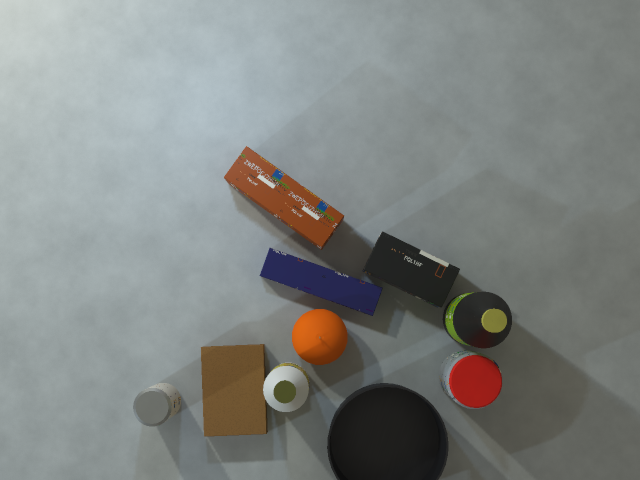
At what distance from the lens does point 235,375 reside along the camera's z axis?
1932 millimetres

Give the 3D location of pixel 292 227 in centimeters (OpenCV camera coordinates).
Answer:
(-3.9, -1.8, 191.6)

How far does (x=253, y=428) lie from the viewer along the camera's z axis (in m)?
1.928

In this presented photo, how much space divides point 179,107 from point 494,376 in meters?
0.612

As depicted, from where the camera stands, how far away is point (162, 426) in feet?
6.446

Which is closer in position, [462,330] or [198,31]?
[462,330]

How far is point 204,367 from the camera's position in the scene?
1933 mm

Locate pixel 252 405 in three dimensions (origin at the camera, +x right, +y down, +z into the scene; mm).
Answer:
(-98, 239, 1930)

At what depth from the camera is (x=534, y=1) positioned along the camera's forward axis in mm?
1997

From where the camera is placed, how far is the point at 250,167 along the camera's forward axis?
189.0 centimetres

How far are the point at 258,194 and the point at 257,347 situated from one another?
8.85 inches

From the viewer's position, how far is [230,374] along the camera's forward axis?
1.932m

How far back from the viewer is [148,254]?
1.978 m

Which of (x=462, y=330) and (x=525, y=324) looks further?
(x=525, y=324)

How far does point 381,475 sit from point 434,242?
0.351 m

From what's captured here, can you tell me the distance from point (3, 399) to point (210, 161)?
465mm
